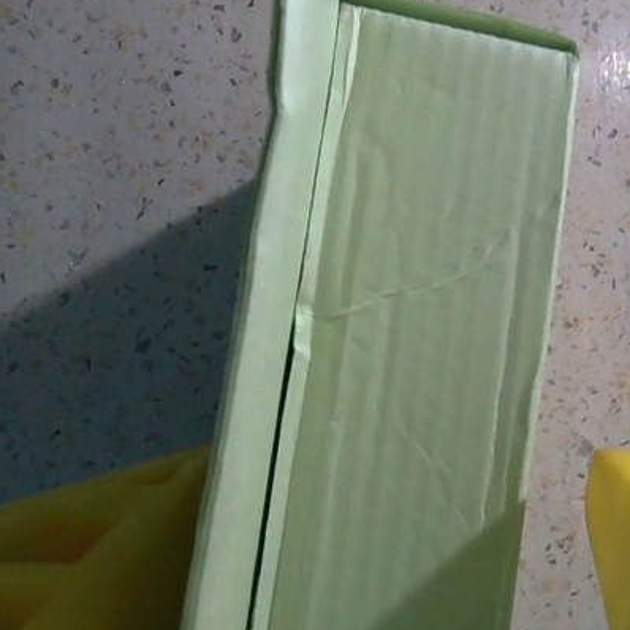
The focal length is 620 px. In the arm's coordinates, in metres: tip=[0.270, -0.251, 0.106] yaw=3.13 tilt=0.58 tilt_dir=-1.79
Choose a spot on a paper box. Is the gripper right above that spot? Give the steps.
Paper box: pixel (437, 292)
Going straight down, the gripper lands at: (411, 483)
Gap right in the image ≈ 0.003 m
Gap up in the image ≈ 0.029 m
Image right, in the arm's axes = (cos(yaw), sin(yaw)) = (cos(3.13), sin(3.13)) = (-1.000, 0.012)
Image up, in the arm's axes = (-sin(yaw), cos(yaw)) = (-0.012, -1.000)
Move = gap right × image right + gap up × image up = 0.003 × (-1.000, 0.012) + 0.029 × (-0.012, -1.000) = (-0.003, -0.029) m
Goal = tip + move = (0.270, -0.251) + (-0.003, -0.029) = (0.267, -0.280) m
Length of the move = √((-0.003)² + (-0.029)²) = 0.029 m
Lined up (within 0.02 m)? 0.029 ≥ 0.02, so no
